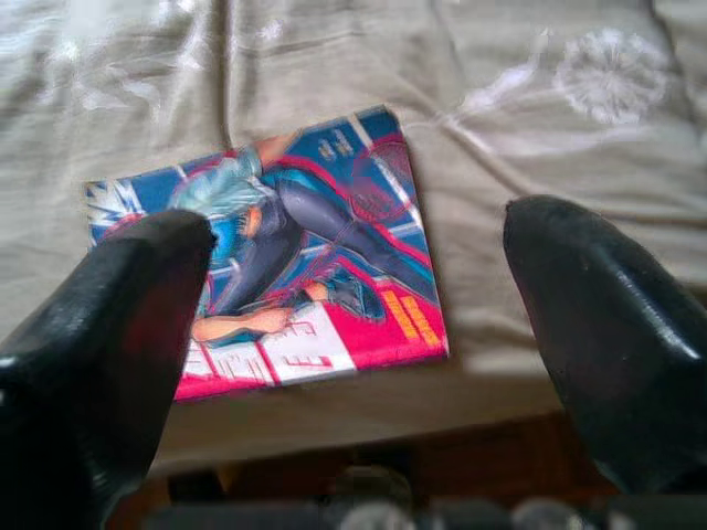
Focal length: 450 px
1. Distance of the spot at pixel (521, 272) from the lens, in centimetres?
9.3 cm
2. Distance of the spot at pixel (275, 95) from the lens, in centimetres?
30.0 cm
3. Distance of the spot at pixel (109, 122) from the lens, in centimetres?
31.4 cm
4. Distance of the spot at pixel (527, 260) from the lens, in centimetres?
8.9 cm
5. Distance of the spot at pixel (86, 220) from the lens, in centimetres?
30.2 cm
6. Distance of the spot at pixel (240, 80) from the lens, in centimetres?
30.7 cm
